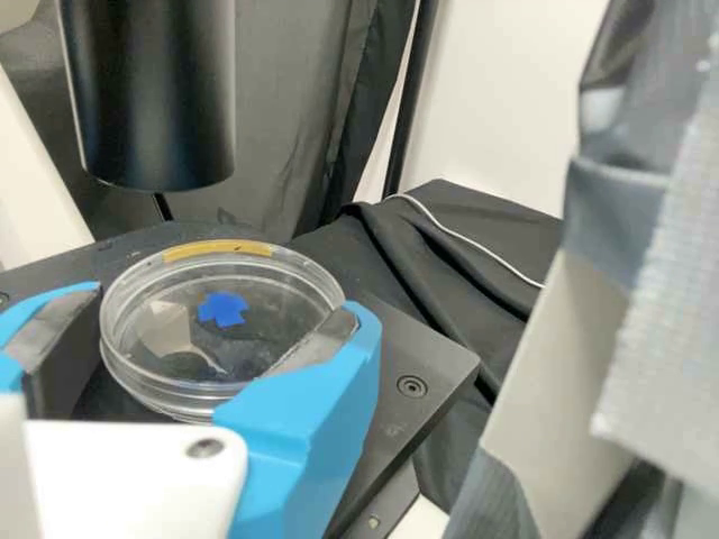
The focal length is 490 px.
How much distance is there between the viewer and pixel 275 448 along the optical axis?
0.074 metres

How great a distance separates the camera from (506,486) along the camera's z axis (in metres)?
0.085

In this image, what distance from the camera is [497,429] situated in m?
0.083

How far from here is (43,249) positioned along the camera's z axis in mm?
242

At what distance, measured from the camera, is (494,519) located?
0.294ft

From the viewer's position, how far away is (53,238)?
0.247 metres

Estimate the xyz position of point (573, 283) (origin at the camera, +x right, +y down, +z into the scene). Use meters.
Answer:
(0.028, 0.002, 0.067)

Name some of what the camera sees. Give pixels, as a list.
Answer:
- yellowish strip (219, 248)
- black cylinder (152, 94)

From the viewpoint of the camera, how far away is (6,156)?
0.236m

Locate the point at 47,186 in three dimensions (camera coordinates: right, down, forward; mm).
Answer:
(-158, -41, 248)

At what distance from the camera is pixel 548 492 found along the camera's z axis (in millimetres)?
80
